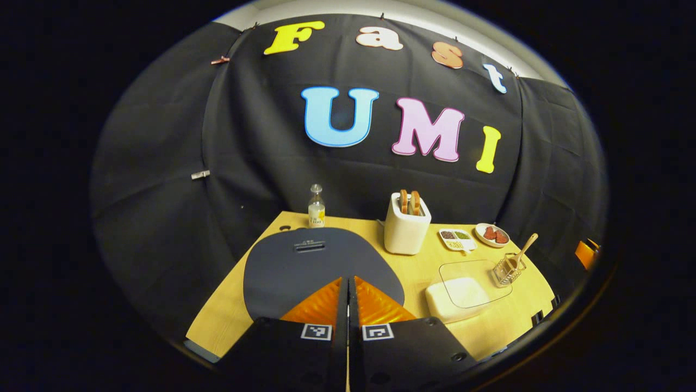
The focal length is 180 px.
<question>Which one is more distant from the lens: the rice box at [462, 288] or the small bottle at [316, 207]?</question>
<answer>The small bottle.</answer>
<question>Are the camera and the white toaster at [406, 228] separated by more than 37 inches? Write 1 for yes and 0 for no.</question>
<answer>0</answer>
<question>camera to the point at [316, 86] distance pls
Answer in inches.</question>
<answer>Approx. 23.5 inches.</answer>
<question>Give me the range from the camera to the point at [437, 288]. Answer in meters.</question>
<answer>Approx. 0.349 meters.</answer>
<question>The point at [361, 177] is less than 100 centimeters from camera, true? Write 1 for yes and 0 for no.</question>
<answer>1</answer>
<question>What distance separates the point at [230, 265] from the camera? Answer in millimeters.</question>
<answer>Approx. 812 millimeters.</answer>
